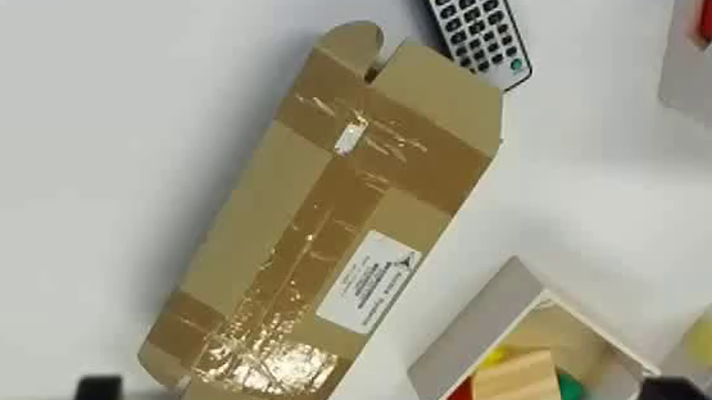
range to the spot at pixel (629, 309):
816 millimetres.
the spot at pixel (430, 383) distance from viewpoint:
767 millimetres.
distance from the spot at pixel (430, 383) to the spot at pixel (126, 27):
365 millimetres.
